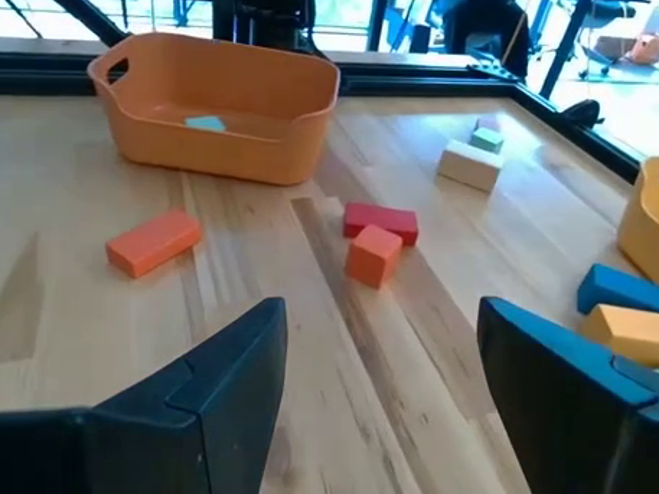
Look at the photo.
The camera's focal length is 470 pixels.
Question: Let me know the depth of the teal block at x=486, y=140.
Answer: ~50.9 cm

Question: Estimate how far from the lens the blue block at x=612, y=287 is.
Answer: ~34.0 cm

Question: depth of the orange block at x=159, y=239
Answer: ~32.6 cm

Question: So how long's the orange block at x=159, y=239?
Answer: ~6.4 cm

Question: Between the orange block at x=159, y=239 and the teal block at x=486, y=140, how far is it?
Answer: ~35.4 cm

